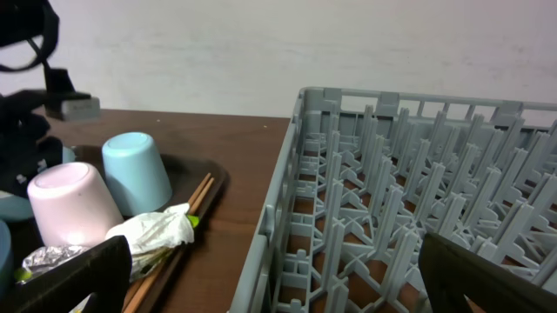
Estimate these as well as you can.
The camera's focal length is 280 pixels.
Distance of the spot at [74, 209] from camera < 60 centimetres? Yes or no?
yes

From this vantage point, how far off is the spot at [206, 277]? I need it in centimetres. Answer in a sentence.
The camera sees the spot at [206, 277] at a depth of 27.7 centimetres.

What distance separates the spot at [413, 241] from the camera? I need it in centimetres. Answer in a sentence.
From the lens, the spot at [413, 241] is about 21.2 centimetres away.

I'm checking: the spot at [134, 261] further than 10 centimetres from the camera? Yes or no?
yes

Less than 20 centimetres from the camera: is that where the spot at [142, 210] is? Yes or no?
no

